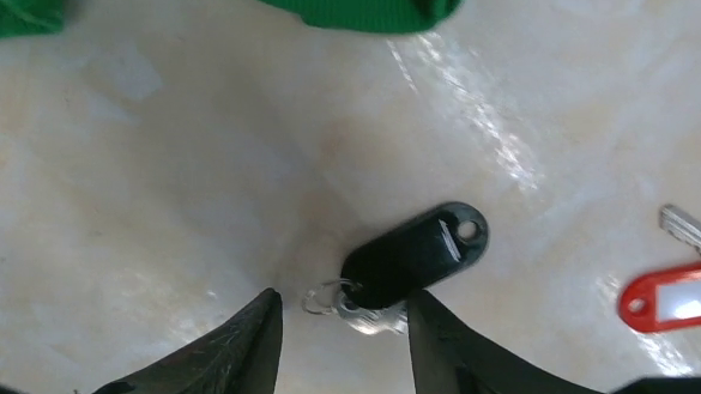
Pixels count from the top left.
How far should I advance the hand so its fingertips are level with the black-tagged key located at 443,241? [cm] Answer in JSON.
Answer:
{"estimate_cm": 1.0}
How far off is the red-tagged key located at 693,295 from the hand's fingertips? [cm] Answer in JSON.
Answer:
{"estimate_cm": 11.5}
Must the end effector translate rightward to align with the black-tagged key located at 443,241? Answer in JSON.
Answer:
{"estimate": true}
